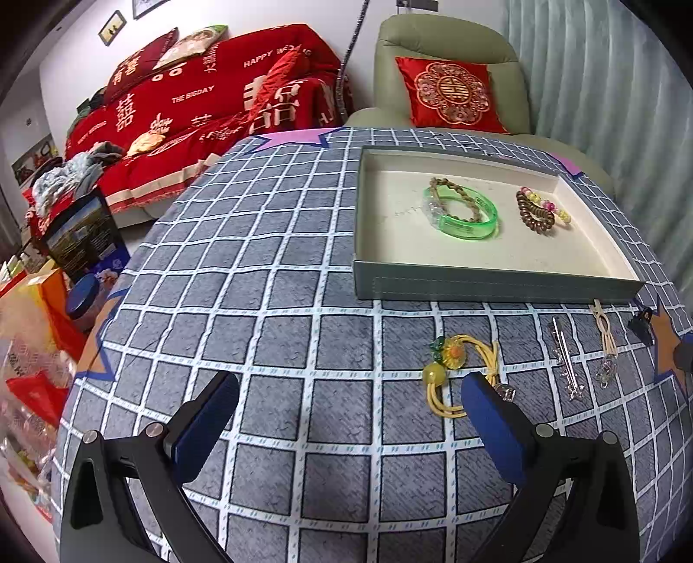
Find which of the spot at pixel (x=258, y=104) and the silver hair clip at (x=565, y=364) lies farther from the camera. the spot at pixel (x=258, y=104)
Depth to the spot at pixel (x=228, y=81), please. 1014 mm
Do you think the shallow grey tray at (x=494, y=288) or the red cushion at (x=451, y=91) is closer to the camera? the shallow grey tray
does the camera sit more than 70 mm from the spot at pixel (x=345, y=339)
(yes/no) yes
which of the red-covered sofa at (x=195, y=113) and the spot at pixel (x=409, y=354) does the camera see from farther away the red-covered sofa at (x=195, y=113)
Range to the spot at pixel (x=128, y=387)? 139 mm
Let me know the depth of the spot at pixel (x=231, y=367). 153 mm
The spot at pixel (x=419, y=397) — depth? 138 mm
